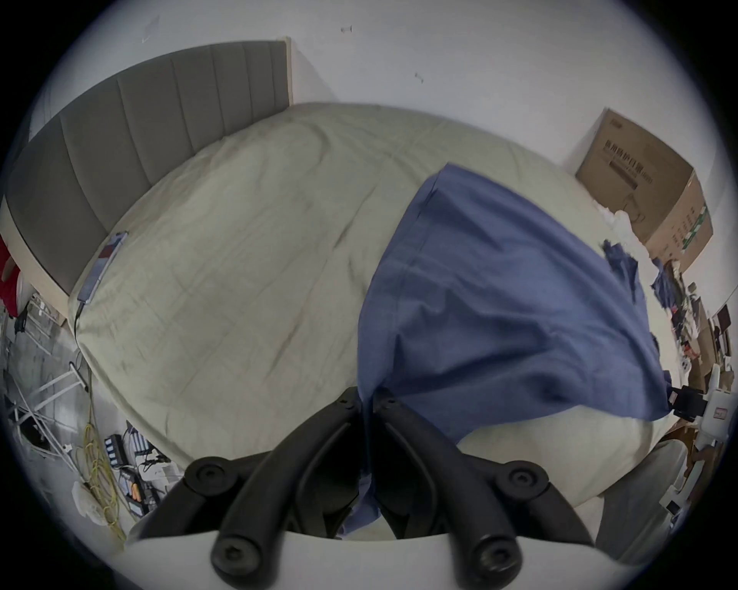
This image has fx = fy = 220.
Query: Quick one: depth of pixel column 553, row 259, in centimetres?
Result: 24.1 cm.
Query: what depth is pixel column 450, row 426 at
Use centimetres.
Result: 13.4 cm.
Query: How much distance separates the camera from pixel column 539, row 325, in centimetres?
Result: 17.4 cm.
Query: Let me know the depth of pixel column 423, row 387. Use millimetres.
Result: 142 mm.
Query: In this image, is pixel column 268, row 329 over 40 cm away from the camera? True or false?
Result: False.
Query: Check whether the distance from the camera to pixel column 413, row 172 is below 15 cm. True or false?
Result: False.
